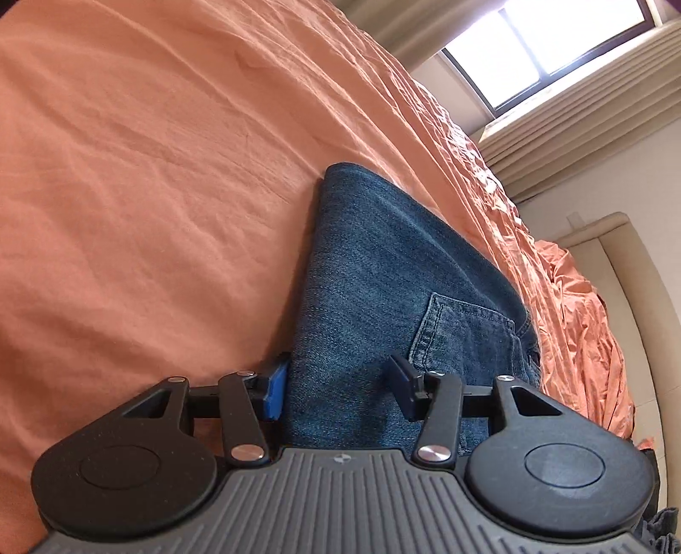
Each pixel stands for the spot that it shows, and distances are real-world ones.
Quick check: how far is pixel [421, 21] from pixel [363, 521]? Reply in plain English. Answer: roughly 1.55 metres
Please determine how far apart pixel [320, 377] and pixel [212, 228] are. Reply in plain English. Answer: That's roughly 0.08 metres.
I want the depth gap: how far behind pixel [324, 277] is pixel [421, 21]? Reply in plain English. Answer: 0.82 metres behind.
depth of pixel [363, 521]
Reply in plain English. Answer: Its depth is about 0.04 metres.
Depth to pixel [140, 380], please. Reply in plain English. Answer: Depth: 0.09 metres.
